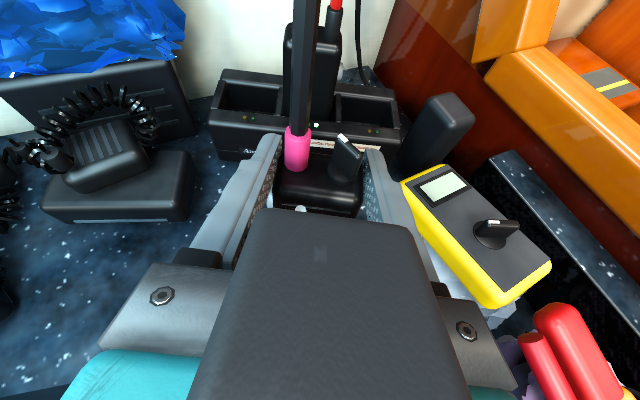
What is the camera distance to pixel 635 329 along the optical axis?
0.199 meters

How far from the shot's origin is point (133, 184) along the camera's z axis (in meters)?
0.241

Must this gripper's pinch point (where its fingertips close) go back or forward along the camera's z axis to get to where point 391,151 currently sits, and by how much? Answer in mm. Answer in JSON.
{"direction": "forward", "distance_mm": 118}

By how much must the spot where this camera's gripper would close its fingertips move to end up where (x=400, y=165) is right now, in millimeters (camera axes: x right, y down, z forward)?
(102, -15, 174)

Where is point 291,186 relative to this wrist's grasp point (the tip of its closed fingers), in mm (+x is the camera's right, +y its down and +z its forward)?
(-16, 22, -30)

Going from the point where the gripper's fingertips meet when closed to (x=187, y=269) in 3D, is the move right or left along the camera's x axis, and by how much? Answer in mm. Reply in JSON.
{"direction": "left", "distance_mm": 32}

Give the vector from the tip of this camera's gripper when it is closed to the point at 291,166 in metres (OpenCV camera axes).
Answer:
(-0.016, 0.012, -0.028)

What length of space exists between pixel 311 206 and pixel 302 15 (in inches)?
3.34

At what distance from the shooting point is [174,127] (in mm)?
298

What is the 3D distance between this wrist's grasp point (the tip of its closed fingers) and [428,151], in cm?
16.6

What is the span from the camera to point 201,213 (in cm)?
27.8

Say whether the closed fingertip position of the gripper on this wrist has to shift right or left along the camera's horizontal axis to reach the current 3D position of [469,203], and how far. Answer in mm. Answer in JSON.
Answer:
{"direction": "right", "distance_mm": 128}

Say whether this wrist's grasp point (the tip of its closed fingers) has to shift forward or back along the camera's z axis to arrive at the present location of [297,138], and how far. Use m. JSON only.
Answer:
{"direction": "back", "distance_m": 0.044}

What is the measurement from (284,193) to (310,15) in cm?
7.8

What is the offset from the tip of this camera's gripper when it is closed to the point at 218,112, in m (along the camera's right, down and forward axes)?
(-0.102, -0.058, 0.096)

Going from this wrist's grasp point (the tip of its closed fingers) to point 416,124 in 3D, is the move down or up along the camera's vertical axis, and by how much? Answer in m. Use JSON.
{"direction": "up", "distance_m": 0.053}

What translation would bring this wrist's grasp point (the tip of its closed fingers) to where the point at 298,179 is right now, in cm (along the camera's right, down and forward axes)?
(-1.3, 1.8, -2.8)

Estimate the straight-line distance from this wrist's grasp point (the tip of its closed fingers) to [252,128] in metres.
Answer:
0.124

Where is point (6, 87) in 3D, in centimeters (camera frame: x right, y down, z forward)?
(-24.3, -8.7, 20.5)
